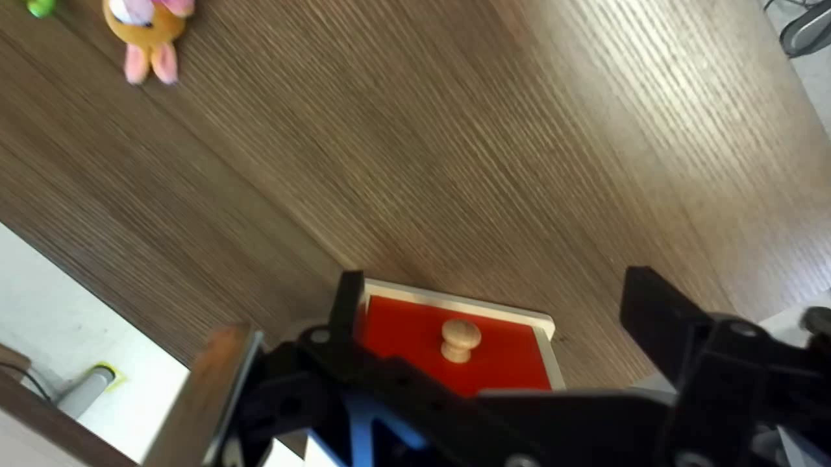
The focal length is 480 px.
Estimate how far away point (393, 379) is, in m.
0.093
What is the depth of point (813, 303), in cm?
33.0
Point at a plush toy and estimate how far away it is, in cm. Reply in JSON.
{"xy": [145, 21], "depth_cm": 26.6}
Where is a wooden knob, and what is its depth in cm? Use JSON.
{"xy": [459, 331], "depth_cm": 28.9}
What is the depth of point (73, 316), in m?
1.495
